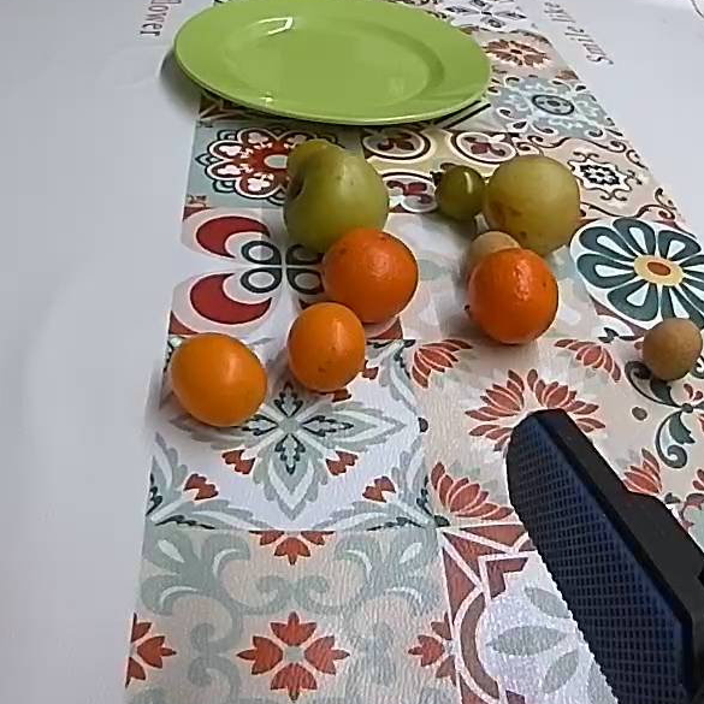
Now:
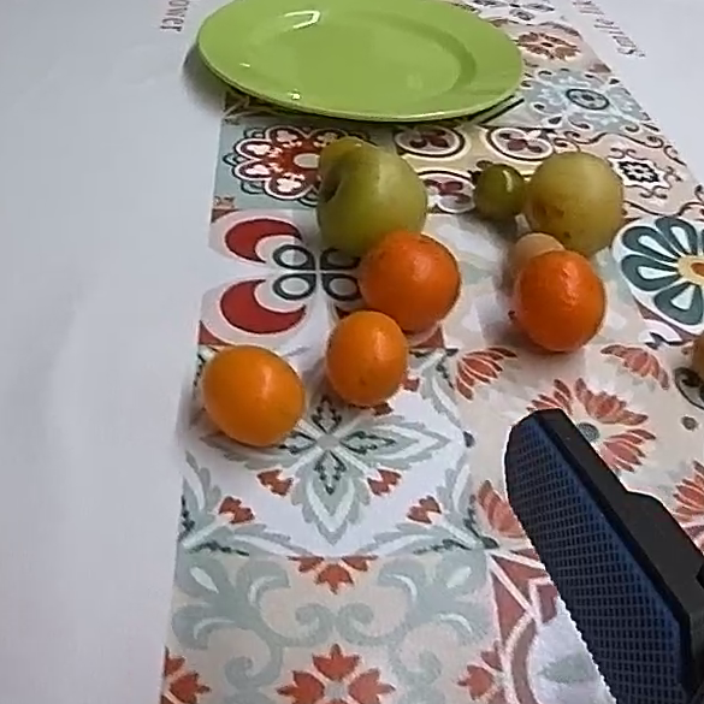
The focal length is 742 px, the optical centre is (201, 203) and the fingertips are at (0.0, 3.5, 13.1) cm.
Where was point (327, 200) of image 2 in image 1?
[294, 199]
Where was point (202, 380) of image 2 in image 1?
[171, 366]
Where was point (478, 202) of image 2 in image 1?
[440, 202]
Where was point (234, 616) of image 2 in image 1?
[198, 585]
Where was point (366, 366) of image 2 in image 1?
[326, 355]
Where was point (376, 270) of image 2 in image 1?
[337, 265]
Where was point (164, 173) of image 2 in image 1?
[137, 174]
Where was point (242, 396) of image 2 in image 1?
[208, 380]
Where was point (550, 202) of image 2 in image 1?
[507, 203]
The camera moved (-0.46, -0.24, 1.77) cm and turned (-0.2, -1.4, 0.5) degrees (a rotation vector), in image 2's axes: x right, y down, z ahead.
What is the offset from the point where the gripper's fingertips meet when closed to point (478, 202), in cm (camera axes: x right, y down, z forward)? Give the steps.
Match in image 1: (440, 202)
Lens distortion: too large to triangulate
Depth ≈ 33.9 cm
Right of the camera ≈ 13.3 cm
Down from the camera ≈ -0.1 cm
From the fingertips = (right, down, depth) - fingertips = (13.3, -0.1, 33.9) - (0.0, 3.5, 13.1) = (13.3, -3.6, 20.8) cm
Between the fingers? no
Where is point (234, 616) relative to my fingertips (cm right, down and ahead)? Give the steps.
Match in image 1: (198, 585)
Lens distortion: too large to triangulate
Depth ≈ 19.3 cm
Right of the camera ≈ 0.9 cm
Down from the camera ≈ 12.1 cm
From the fingertips = (right, down, depth) - fingertips = (0.9, 12.1, 19.3) - (0.0, 3.5, 13.1) = (0.9, 8.6, 6.2) cm
Between the fingers? no
